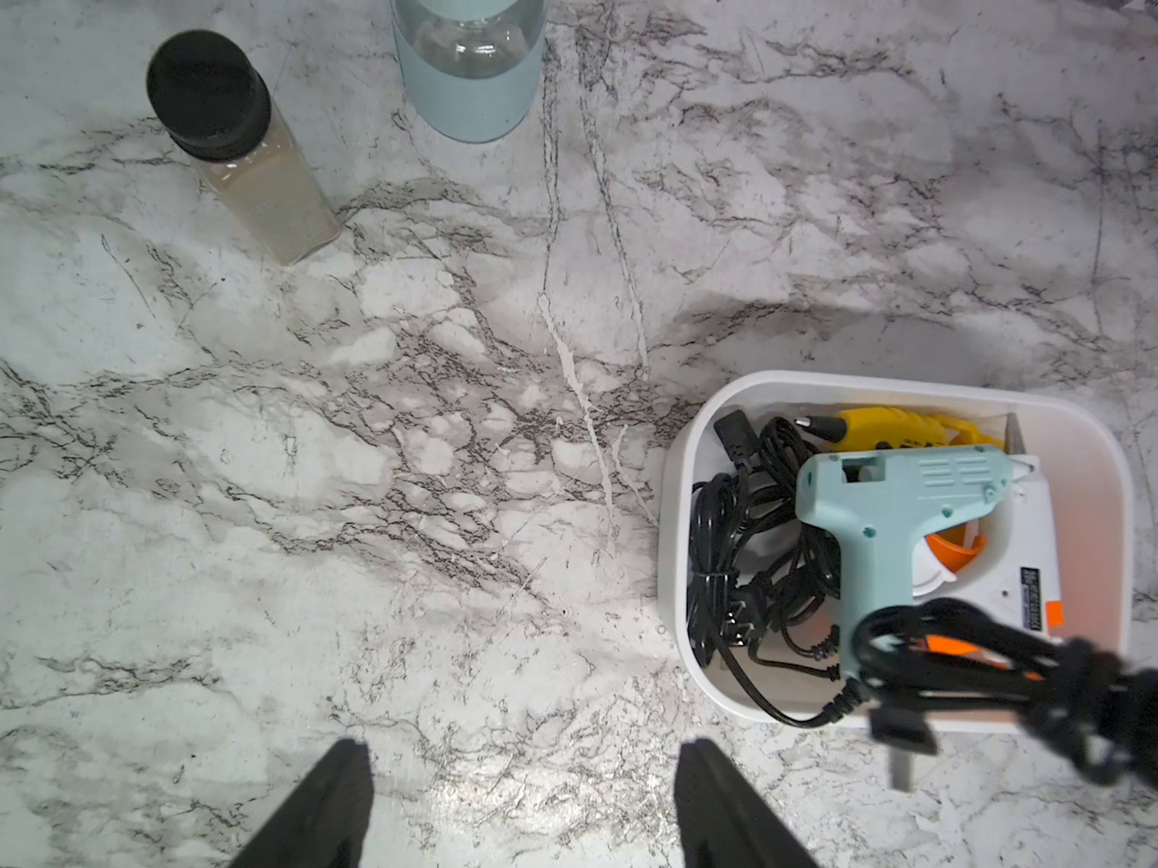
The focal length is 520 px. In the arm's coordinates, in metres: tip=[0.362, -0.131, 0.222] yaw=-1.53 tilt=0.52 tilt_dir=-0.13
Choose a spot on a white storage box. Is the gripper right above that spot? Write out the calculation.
White storage box: at (1086, 470)
Where the gripper would land: (478, 577)
Offset right in the picture ~ 0.323 m
Offset up in the picture ~ 0.059 m
Picture right, in the arm's axes = (cos(yaw), sin(yaw)) = (cos(-1.53), sin(-1.53)) = (0.041, -0.999)
Picture up, in the arm's axes = (-sin(yaw), cos(yaw)) = (0.999, 0.041)
Move = offset right * picture right + offset up * picture up = 0.323 * (0.041, -0.999) + 0.059 * (0.999, 0.041) = (0.072, -0.320) m
Goal = tip + move = (0.362, -0.131) + (0.072, -0.320) = (0.434, -0.451) m
Length of the move = sqrt(0.072**2 + (-0.320)**2) = 0.328 m
Lined up (within 0.02 m)? 0.328 >= 0.02, so no
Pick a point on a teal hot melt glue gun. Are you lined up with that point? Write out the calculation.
Teal hot melt glue gun: at (881, 498)
Where the gripper would land: (478, 577)
Offset right in the picture ~ 0.190 m
Offset up in the picture ~ 0.044 m
Picture right, in the arm's axes = (cos(yaw), sin(yaw)) = (cos(-1.53), sin(-1.53)) = (0.041, -0.999)
Picture up, in the arm's axes = (-sin(yaw), cos(yaw)) = (0.999, 0.041)
Move = offset right * picture right + offset up * picture up = 0.190 * (0.041, -0.999) + 0.044 * (0.999, 0.041) = (0.052, -0.188) m
Goal = tip + move = (0.362, -0.131) + (0.052, -0.188) = (0.414, -0.319) m
Length of the move = sqrt(0.052**2 + (-0.188)**2) = 0.195 m
Lined up (within 0.02 m)? 0.195 >= 0.02, so no
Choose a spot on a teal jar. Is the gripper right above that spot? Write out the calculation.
Teal jar: at (470, 46)
Where the gripper would land: (478, 577)
Offset right in the picture ~ -0.007 m
Offset up in the picture ~ 0.247 m
Picture right, in the arm's axes = (cos(yaw), sin(yaw)) = (cos(-1.53), sin(-1.53)) = (0.041, -0.999)
Picture up, in the arm's axes = (-sin(yaw), cos(yaw)) = (0.999, 0.041)
Move = offset right * picture right + offset up * picture up = -0.007 * (0.041, -0.999) + 0.247 * (0.999, 0.041) = (0.246, 0.017) m
Goal = tip + move = (0.362, -0.131) + (0.246, 0.017) = (0.608, -0.114) m
Length of the move = sqrt(0.246**2 + 0.017**2) = 0.247 m
Lined up (within 0.02 m)? 0.247 >= 0.02, so no
